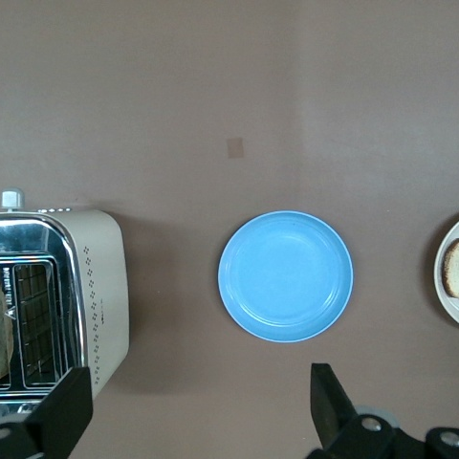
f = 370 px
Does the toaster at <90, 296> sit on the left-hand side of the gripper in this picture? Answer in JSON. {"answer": true}
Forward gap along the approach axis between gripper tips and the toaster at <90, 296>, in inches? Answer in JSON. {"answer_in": 10.2}
